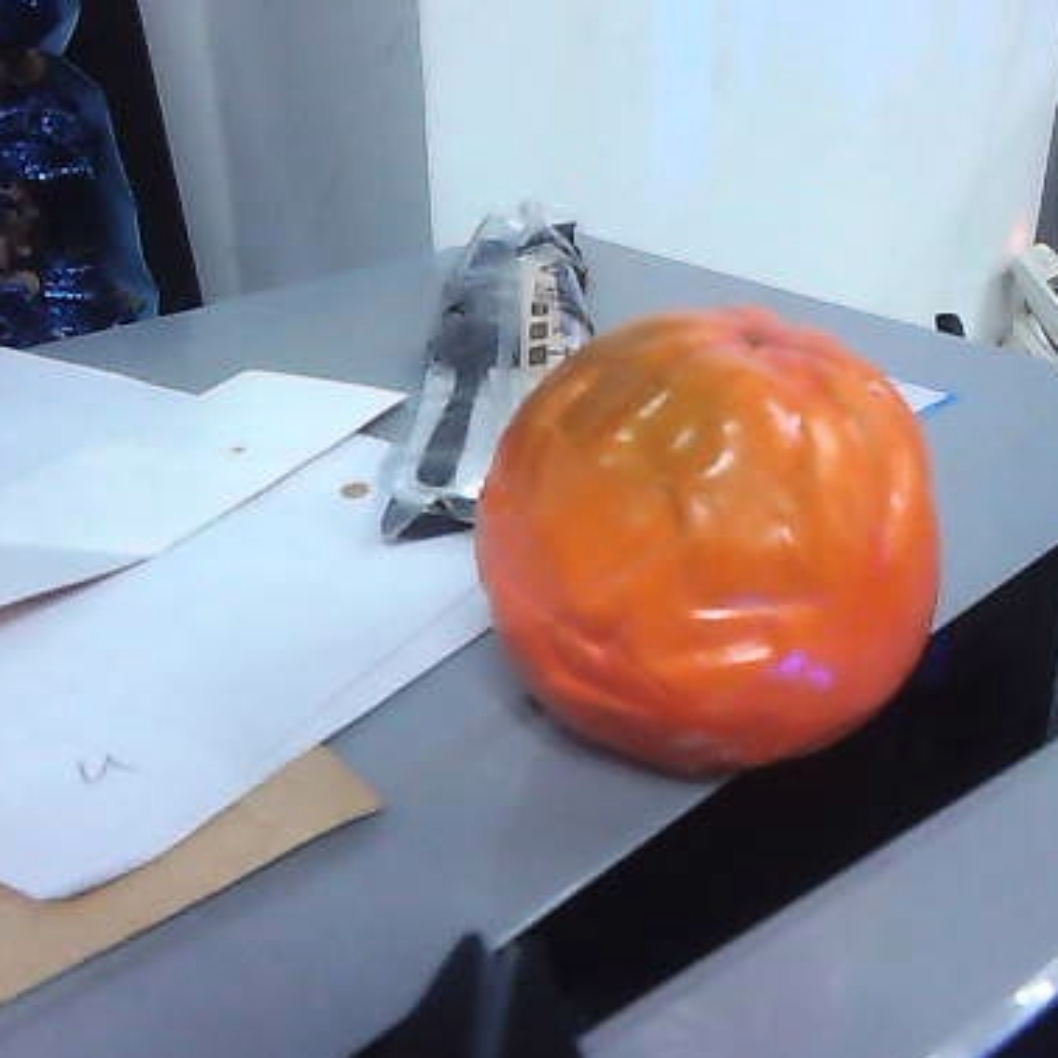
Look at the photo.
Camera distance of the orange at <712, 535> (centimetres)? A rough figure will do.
18
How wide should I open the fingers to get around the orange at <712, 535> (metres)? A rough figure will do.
0.07
